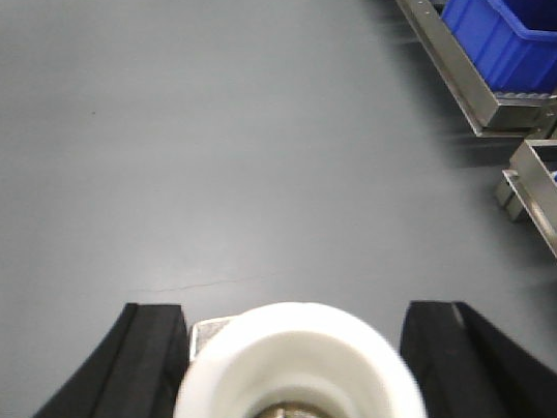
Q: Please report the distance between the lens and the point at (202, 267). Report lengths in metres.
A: 1.3
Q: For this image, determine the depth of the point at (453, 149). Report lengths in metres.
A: 1.7
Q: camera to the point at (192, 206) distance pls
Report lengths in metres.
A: 1.4
